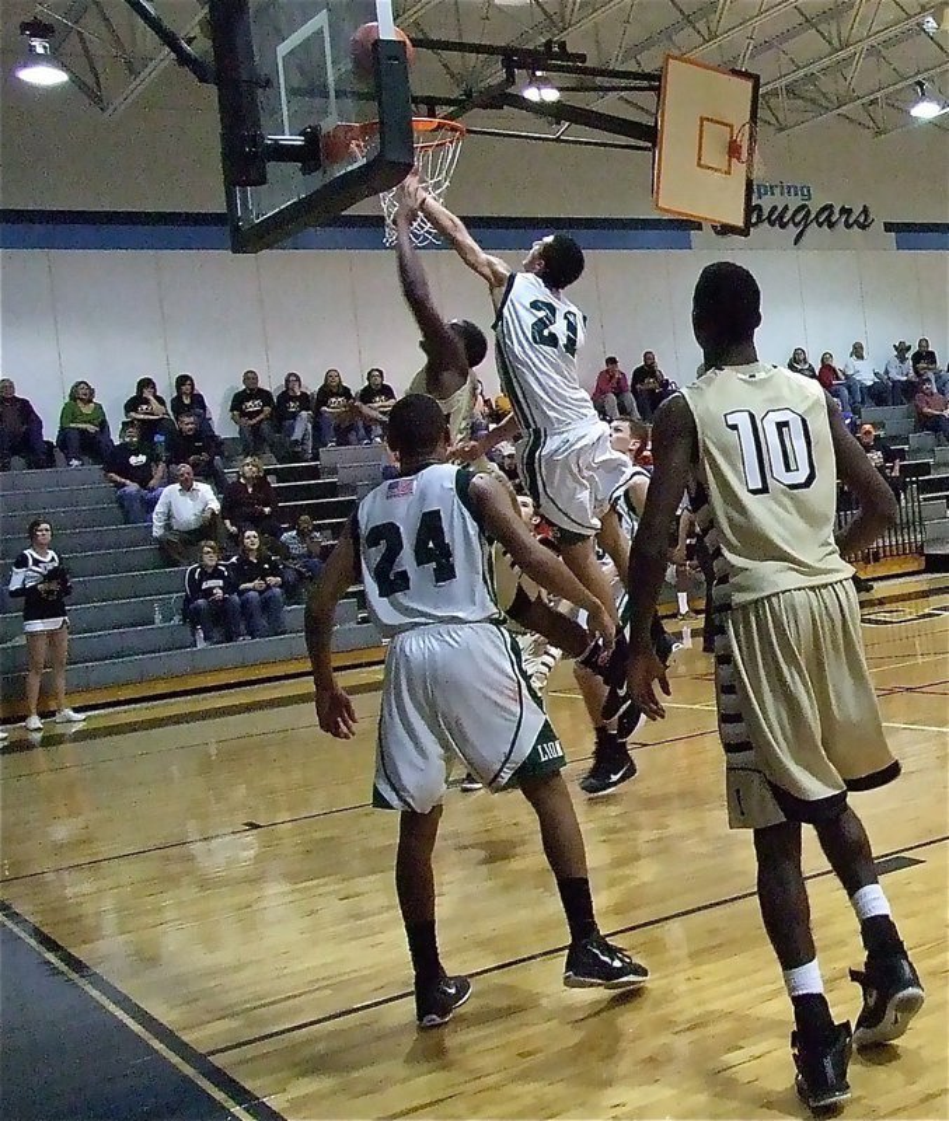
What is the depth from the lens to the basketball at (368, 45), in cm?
471.1
